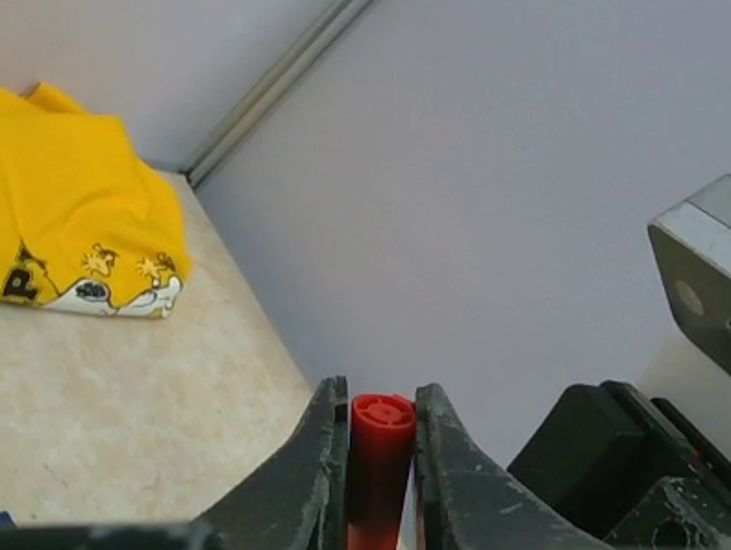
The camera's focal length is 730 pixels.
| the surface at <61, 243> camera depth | 0.60 m. |
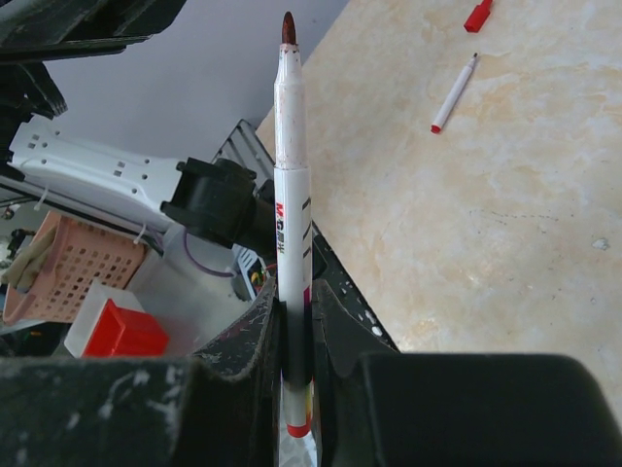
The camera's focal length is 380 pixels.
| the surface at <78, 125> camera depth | 0.61 m. |
